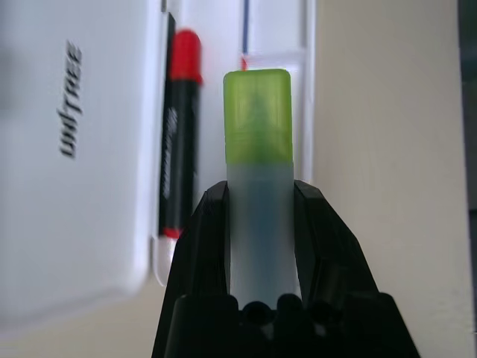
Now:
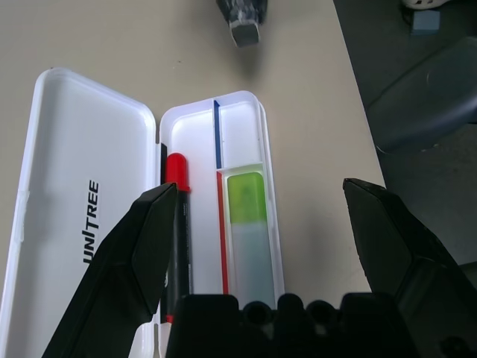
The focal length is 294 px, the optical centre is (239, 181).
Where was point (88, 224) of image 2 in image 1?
[67, 105]
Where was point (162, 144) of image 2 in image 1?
[170, 13]
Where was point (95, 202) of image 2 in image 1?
[76, 77]
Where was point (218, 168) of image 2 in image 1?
[244, 52]
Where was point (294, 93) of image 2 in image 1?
out of view
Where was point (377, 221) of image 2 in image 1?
on the gripper
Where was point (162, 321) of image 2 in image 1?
[161, 234]
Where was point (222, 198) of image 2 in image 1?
hidden
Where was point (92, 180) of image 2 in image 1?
[71, 44]
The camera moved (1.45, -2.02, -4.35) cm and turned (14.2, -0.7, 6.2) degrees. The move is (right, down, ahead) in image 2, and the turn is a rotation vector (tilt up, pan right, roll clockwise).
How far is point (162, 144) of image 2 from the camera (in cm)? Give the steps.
Same point in image 1: (170, 13)
Lens distortion: small
With the camera's turn undone = (170, 13) rotated by (-14.2, 0.7, -6.2) degrees = (168, 107)
Shift in y = 107 - 144 = -37 px
Pixels from centre = 107 - 181 = -74 px
Depth = (focal length * move down - pixels from centre * move ahead) / shift = (294 * (-2.02) - (-74) * (-4.35)) / (-37) = (-593.88 - 321.9) / (-37) = -915.78 / (-37) = 24.8 cm
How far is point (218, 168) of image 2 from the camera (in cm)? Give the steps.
Same point in image 1: (244, 52)
Lens distortion: small
With the camera's turn undone = (244, 52) rotated by (-14.2, 0.7, -6.2) degrees = (238, 132)
Shift in y = 132 - 168 = -36 px
Pixels from centre = 132 - 181 = -49 px
Depth = (focal length * move down - pixels from centre * move ahead) / shift = (294 * (-2.02) - (-49) * (-4.35)) / (-36) = (-593.88 - 213.15) / (-36) = -807.03 / (-36) = 22.4 cm
